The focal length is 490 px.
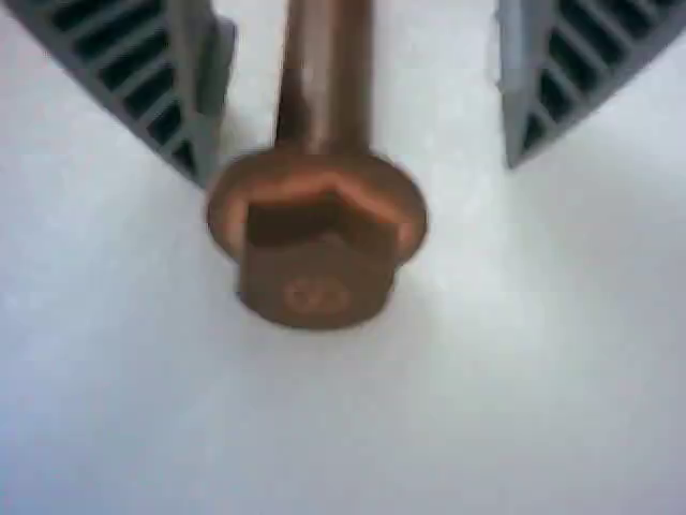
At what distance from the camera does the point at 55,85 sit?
0.103 m

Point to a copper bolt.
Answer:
(317, 243)

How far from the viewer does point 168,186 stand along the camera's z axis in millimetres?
112
